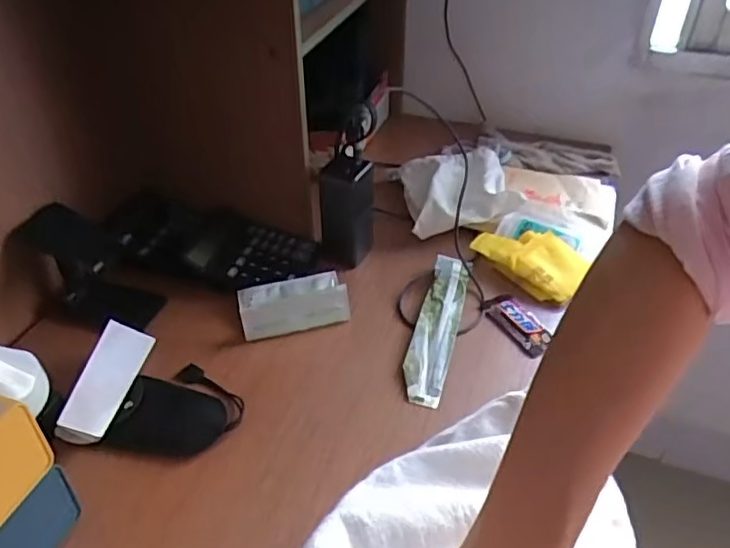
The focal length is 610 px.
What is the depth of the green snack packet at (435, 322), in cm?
67.2
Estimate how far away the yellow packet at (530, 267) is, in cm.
73.4
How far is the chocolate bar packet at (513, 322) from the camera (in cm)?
67.7
